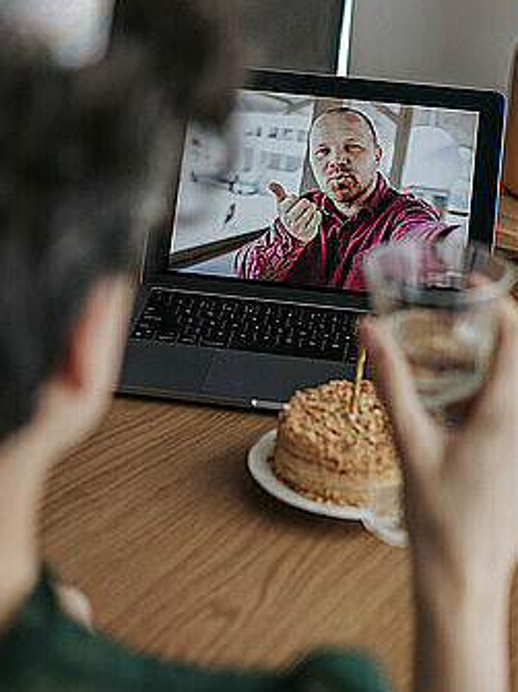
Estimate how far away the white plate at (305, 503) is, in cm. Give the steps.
Edge pixels: (261, 436), (363, 520)
Actual span ~ 10.5 cm
Span in pixels = sqrt((363 - 261)**2 + (520 - 436)**2) = 132 px
Focal length ~ 1450 px
Depth = focal length * actual span / span in pixels = 1450 * 10.5 / 132 = 115.3 cm
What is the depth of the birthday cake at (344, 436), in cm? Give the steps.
Edge pixels: (271, 453), (396, 454)
Actual span ~ 9.8 cm
Span in pixels = sqrt((396 - 271)**2 + (454 - 453)**2) = 125 px
Depth = focal length * actual span / span in pixels = 1450 * 9.8 / 125 = 113.7 cm
